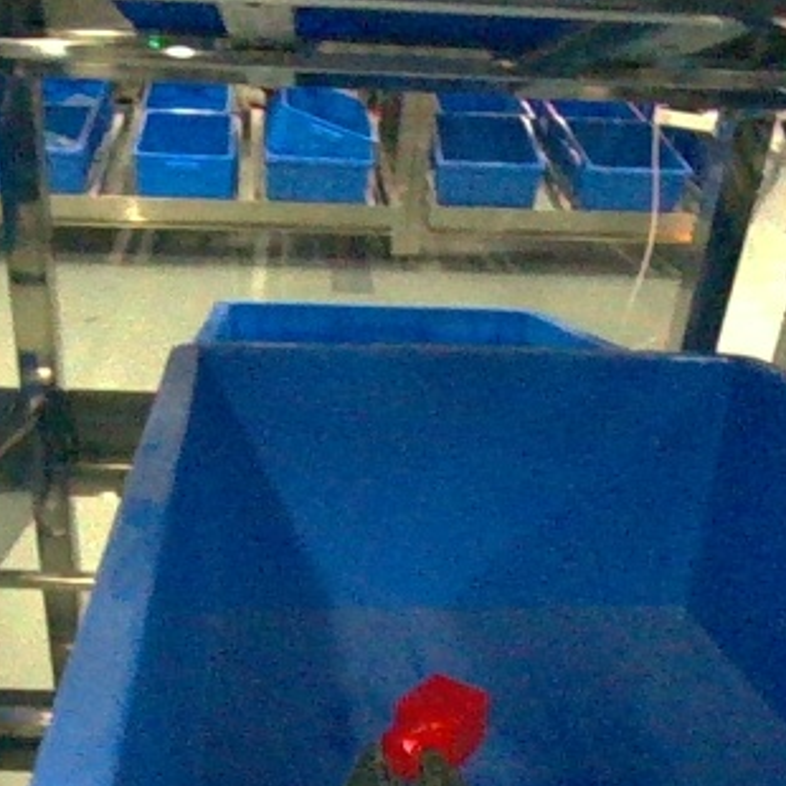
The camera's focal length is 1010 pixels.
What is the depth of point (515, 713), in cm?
55.3
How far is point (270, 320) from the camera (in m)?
1.01
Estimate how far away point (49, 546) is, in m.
1.07
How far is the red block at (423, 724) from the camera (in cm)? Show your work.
Real size ≈ 4.9 cm
Edges: (394, 713), (479, 747)
Apparent size = √((479 - 394)² + (747 - 713)²) = 92 px
Distance from the camera = focal length × real size / apparent size = 1010 × 4.9 / 92 = 53.8 cm
